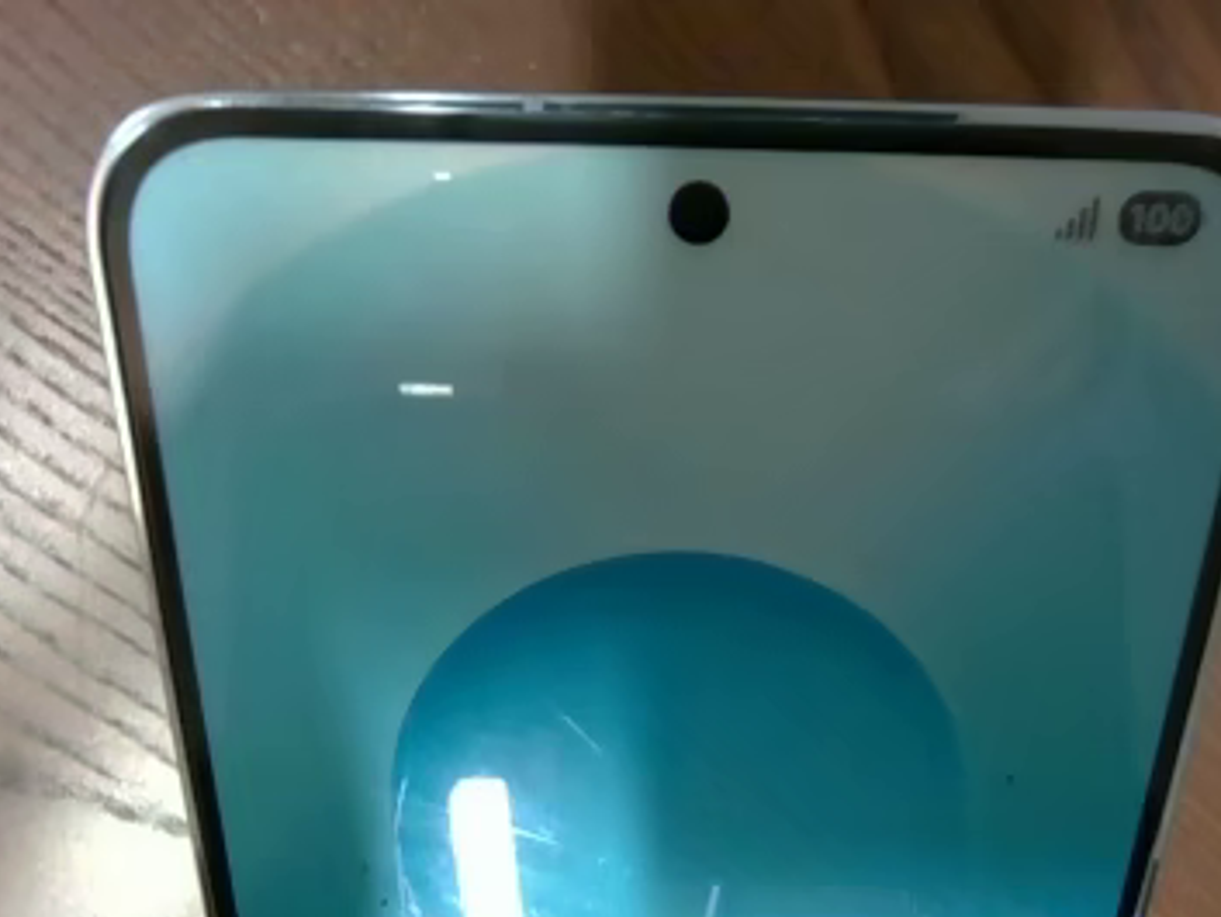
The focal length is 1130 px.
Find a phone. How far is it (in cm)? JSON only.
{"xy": [696, 420], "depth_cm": 7.1}
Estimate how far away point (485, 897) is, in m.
0.085
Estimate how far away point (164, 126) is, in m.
0.066
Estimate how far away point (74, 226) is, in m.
0.171
